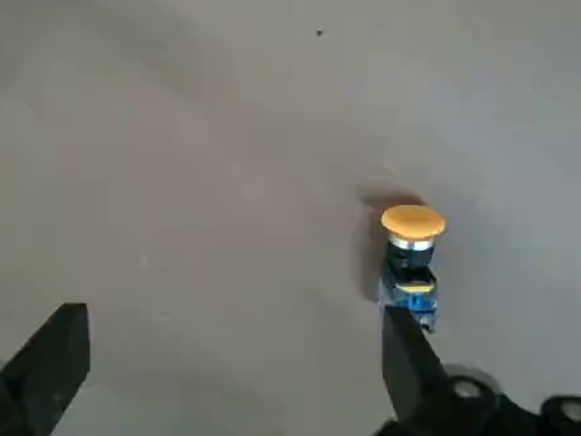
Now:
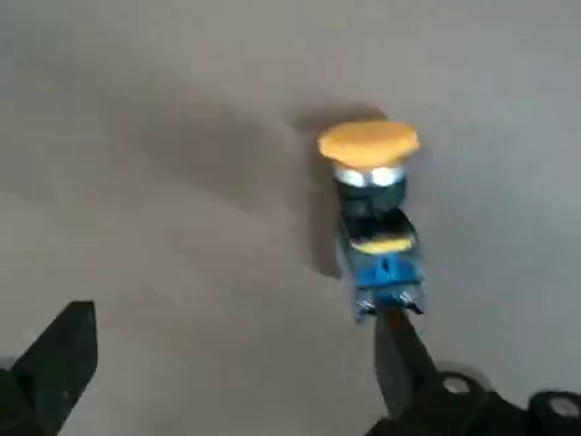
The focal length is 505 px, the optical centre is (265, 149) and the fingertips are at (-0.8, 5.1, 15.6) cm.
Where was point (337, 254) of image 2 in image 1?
[380, 288]
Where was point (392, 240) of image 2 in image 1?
[420, 285]
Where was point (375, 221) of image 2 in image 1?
[411, 271]
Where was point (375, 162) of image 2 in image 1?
[416, 236]
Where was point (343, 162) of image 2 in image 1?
[395, 233]
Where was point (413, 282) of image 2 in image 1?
[430, 311]
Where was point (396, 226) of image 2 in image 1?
[424, 277]
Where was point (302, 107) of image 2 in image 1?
[370, 190]
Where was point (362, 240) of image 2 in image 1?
[403, 283]
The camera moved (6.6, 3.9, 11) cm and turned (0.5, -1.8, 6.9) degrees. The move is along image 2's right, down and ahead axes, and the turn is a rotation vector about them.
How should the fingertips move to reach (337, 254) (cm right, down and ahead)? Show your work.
In image 1: (380, 288)
Lens distortion: small
Without the rotation = (380, 288) rotated by (-0.5, 1.8, -6.9) degrees = (413, 278)
Parallax in x = 413 - 337 = 76 px
Pixels from centre = 413 - 265 = 148 px
Depth = (focal length * move right - pixels from centre * move ahead) / parallax = (505 * 6.6 - 148 * 11) / 76 = (3333 - 1628) / 76 = 1705 / 76 = 22.4 cm
Right of the camera = (x - centre x) * depth / focal length = (337 - 265) * 22.4 / 505 = 3.2 cm
Down from the camera = (y - centre y) * depth / focal length = (254 - 149) * 22.4 / 505 = 4.7 cm
From the fingertips = (right, down, depth) - fingertips = (3.2, 4.7, 22.4) - (-0.8, 5.1, 15.6) = (4.0, -0.4, 6.8) cm
Between the fingers? no
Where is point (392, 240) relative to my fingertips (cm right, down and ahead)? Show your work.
In image 1: (420, 285)
Lens distortion: small
Without the rotation = (420, 285) rotated by (-0.5, 1.8, -6.9) degrees = (454, 270)
Parallax in x = 454 - 392 = 62 px
Pixels from centre = 454 - 265 = 189 px
Depth = (focal length * move right - pixels from centre * move ahead) / parallax = (505 * 6.6 - 189 * 11) / 62 = (3333 - 2079) / 62 = 1254 / 62 = 20.2 cm
Right of the camera = (x - centre x) * depth / focal length = (392 - 265) * 20.2 / 505 = 5.1 cm
Down from the camera = (y - centre y) * depth / focal length = (240 - 149) * 20.2 / 505 = 3.6 cm
From the fingertips = (right, down, depth) - fingertips = (5.1, 3.6, 20.2) - (-0.8, 5.1, 15.6) = (5.9, -1.5, 4.6) cm
Between the fingers? no
